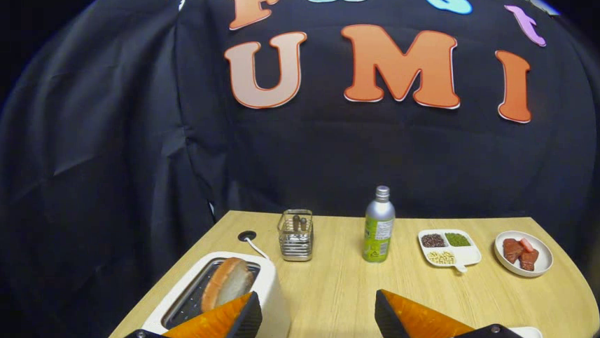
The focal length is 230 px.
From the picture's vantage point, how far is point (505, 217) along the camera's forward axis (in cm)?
58.3

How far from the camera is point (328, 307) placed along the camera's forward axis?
343mm

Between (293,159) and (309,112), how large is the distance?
197 mm

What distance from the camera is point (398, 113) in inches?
24.92

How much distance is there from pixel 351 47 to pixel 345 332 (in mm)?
811

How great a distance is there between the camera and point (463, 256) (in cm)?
40.8

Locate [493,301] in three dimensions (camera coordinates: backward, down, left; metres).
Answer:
(-0.255, 0.283, -0.387)

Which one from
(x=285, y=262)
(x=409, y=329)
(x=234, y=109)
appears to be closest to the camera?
(x=409, y=329)

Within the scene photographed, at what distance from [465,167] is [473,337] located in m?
0.73

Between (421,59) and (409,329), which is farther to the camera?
(421,59)

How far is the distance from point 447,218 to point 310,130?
59.3 centimetres

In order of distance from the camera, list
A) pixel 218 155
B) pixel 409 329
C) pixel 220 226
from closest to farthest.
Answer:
pixel 409 329
pixel 220 226
pixel 218 155

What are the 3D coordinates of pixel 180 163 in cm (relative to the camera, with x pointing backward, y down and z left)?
(-84.0, -4.1, 48.2)

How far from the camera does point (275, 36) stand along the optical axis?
65.9cm

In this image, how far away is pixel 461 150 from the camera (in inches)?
23.50

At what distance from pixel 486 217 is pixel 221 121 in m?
1.10

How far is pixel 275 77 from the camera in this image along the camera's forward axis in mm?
717

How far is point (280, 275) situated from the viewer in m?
0.45

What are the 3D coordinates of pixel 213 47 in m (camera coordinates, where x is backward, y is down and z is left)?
(-0.743, -0.568, 0.348)

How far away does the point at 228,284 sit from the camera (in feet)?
0.60

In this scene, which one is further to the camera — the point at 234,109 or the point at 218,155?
the point at 218,155

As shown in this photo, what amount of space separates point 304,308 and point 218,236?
375mm

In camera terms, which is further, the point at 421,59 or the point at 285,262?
the point at 421,59
